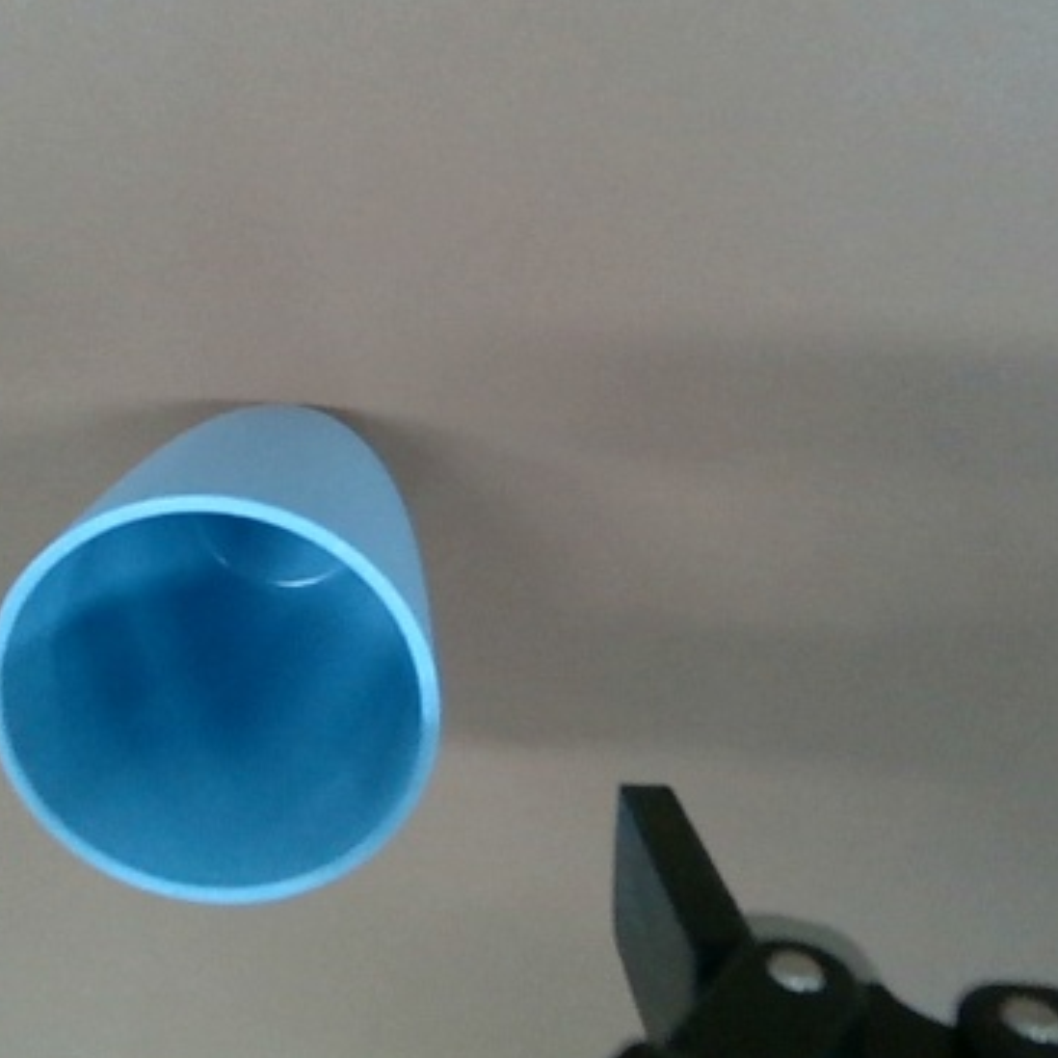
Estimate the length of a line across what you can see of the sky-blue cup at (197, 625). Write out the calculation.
Physical size ~ 7.6 cm
Edge pixels: (92, 510), (388, 835)
Size in pixels = sqrt((388 - 92)**2 + (835 - 510)**2) = 440 px
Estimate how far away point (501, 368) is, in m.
0.280
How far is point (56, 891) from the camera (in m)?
0.330
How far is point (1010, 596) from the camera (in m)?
0.290
